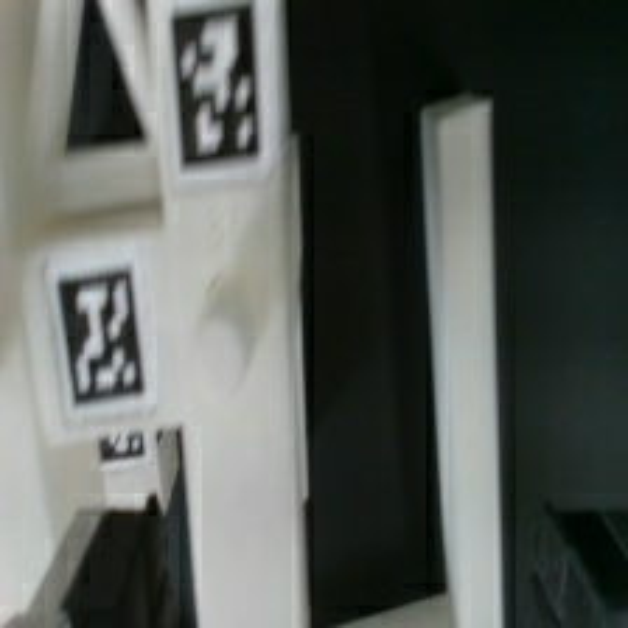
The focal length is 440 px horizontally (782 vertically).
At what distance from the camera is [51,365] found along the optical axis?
11.5 centimetres

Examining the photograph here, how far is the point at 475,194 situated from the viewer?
183 mm

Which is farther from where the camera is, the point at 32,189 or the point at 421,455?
the point at 421,455

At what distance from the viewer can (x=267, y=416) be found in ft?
0.39

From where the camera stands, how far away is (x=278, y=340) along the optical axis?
11.6 centimetres

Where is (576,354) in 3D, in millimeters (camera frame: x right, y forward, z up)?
(132, 228, -13)

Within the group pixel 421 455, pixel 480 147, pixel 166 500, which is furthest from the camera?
pixel 421 455

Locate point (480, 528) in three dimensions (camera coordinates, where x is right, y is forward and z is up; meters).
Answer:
(0.077, 0.212, -0.059)

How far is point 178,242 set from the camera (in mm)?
110

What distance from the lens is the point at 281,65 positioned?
0.10 metres

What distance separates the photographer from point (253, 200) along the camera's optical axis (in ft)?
0.36

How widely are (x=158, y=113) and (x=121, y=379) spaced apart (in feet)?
0.13

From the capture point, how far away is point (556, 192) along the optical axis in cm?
21.3

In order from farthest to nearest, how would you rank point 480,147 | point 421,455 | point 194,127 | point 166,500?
1. point 421,455
2. point 166,500
3. point 480,147
4. point 194,127

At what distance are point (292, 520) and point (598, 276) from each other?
7.08 inches

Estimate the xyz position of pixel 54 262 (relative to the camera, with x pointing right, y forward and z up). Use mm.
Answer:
(-66, 111, 7)

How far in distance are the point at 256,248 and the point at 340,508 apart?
5.94 inches

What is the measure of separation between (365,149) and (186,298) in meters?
0.12

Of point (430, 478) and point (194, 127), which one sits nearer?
point (194, 127)

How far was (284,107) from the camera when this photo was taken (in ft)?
0.35

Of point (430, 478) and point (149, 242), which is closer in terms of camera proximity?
point (149, 242)

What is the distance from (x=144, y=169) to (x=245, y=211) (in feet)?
0.10

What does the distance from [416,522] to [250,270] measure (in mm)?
166
